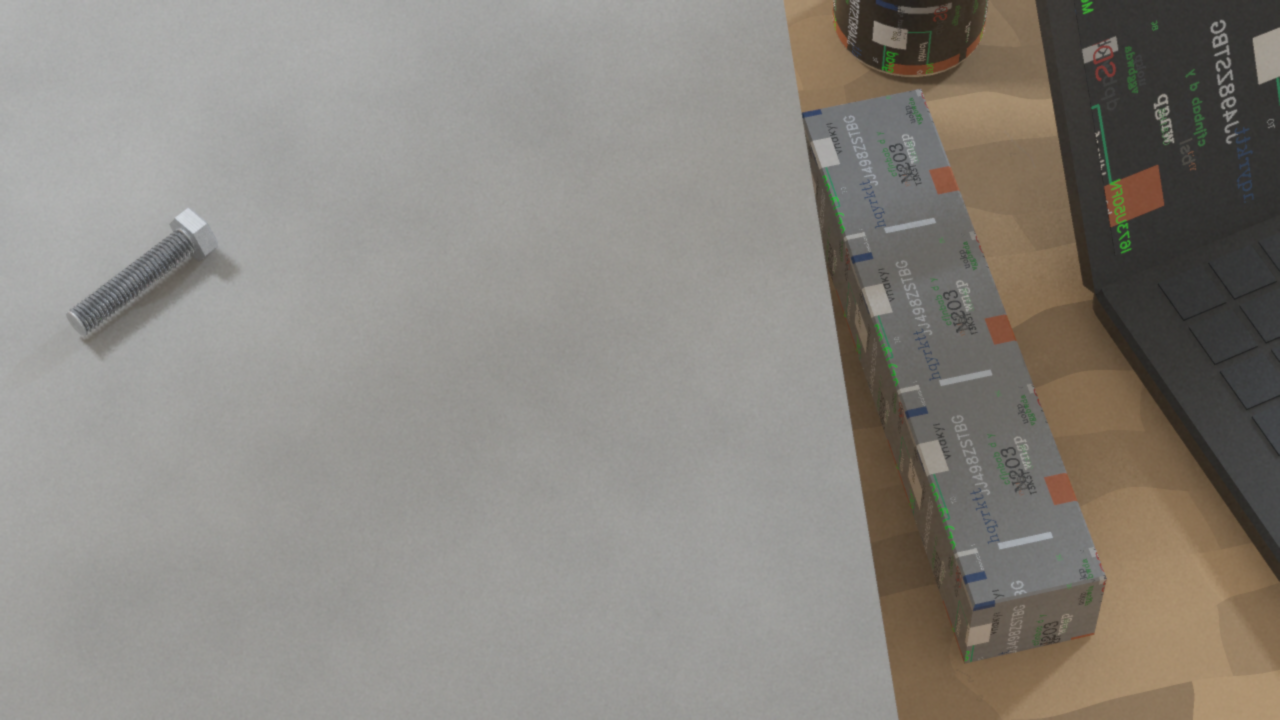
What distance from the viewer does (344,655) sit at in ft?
2.520

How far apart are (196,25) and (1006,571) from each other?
0.285 metres

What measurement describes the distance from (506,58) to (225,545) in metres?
0.168

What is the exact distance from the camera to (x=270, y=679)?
2.508 feet

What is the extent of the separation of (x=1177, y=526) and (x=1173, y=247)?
98 millimetres

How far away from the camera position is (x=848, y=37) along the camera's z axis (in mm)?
1091

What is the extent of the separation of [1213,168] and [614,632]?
1.131 feet

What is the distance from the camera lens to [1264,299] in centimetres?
102.7

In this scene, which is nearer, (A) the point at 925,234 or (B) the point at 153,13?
(B) the point at 153,13

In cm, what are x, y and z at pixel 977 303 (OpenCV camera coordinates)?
(10.6, -1.8, 99.9)

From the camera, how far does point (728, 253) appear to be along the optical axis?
32.85 inches

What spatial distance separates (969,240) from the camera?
3.323 feet

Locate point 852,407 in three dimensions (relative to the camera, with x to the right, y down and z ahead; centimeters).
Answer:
(6.8, 1.5, 102.0)

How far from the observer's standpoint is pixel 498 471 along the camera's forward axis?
0.797m

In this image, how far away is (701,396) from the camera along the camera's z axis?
80.9cm

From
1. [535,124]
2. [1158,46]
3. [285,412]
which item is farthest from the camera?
[1158,46]
